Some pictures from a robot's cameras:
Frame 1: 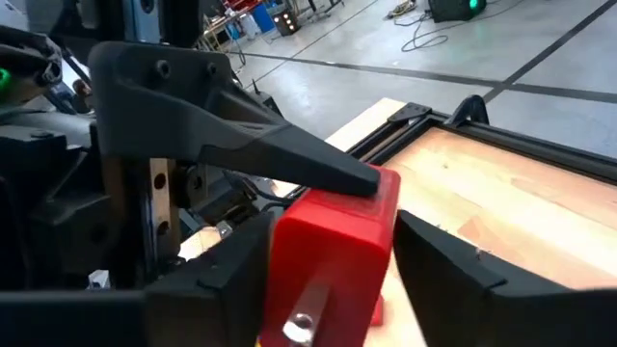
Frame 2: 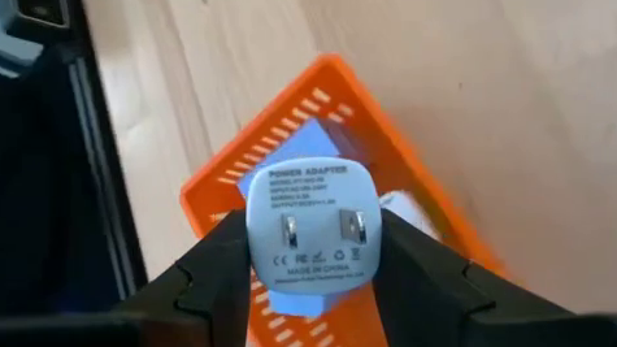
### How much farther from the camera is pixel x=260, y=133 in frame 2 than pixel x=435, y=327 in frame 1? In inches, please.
4.9 inches

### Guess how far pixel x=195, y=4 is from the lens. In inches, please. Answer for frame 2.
11.5 inches

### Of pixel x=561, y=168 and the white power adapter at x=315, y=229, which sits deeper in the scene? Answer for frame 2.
Pixel x=561, y=168

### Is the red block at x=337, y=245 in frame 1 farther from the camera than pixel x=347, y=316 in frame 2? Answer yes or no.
No

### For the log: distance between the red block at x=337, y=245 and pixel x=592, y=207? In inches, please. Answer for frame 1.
15.4 inches

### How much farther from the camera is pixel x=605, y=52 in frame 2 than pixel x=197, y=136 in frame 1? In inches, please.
3.7 inches

